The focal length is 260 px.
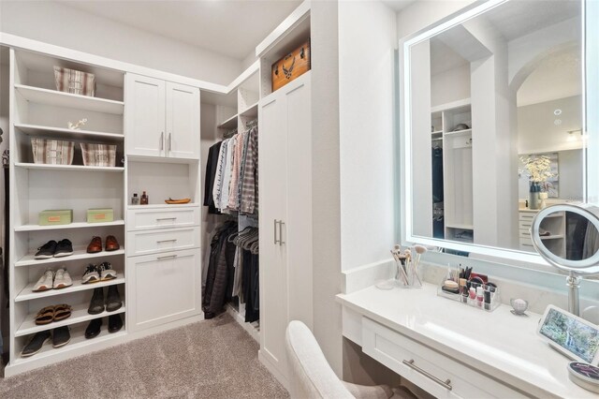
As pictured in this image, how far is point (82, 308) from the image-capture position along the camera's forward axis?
2.27 metres

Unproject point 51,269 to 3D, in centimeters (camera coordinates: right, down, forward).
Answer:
(-212, 60, 222)

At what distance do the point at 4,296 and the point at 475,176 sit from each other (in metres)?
3.45

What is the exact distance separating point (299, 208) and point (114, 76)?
215cm

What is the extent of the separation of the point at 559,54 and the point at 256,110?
6.23 ft

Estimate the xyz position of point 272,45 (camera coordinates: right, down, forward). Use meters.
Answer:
(-0.18, -1.03, 1.74)

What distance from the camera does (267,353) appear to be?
6.11 ft

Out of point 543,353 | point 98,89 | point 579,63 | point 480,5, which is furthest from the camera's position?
point 98,89

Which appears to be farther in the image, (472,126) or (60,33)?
(60,33)

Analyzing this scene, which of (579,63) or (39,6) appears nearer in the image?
(579,63)

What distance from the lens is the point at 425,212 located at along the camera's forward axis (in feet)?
4.71

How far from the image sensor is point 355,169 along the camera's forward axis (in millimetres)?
1299

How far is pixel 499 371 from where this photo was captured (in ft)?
2.34

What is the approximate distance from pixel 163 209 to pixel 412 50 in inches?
91.6

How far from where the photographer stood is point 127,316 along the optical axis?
2.24 metres

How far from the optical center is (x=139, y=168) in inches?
104

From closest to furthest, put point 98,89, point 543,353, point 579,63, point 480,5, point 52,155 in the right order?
1. point 543,353
2. point 579,63
3. point 480,5
4. point 52,155
5. point 98,89

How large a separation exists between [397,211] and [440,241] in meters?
0.28

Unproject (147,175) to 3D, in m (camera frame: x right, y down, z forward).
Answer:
(-1.57, -0.25, 2.68)

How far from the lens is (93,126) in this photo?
2.41 meters

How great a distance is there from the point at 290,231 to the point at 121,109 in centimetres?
203

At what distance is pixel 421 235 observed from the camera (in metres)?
1.44
